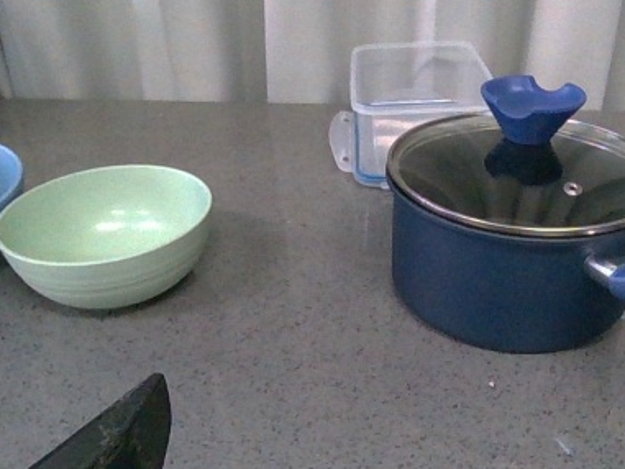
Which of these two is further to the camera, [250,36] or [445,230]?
[250,36]

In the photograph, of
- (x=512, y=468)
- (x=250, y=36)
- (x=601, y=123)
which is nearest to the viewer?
(x=512, y=468)

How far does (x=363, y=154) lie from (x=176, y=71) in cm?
32.4

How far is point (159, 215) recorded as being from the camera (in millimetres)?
502

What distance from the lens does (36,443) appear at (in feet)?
1.137

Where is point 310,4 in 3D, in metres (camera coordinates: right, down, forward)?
(-0.001, -0.255, 0.729)

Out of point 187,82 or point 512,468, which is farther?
point 187,82

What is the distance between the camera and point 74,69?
81.6cm

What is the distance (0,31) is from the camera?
792mm

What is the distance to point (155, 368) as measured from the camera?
1.288 feet

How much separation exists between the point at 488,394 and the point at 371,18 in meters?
0.520

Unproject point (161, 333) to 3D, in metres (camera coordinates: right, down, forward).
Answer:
(-0.094, 0.063, 0.420)

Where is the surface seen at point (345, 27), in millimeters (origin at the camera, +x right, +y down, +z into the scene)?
(39, -239, 755)

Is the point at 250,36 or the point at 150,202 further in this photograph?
the point at 250,36

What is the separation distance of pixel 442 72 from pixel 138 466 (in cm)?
71.7

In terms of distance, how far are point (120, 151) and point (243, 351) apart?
35.9 cm

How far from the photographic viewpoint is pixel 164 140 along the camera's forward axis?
2.325 ft

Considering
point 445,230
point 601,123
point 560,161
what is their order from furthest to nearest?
point 601,123
point 560,161
point 445,230

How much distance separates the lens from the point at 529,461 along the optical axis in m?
0.314

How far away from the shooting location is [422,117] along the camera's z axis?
0.544 m

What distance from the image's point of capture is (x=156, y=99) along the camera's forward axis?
821 millimetres

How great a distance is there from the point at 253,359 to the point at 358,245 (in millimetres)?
147

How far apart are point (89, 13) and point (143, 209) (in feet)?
1.292
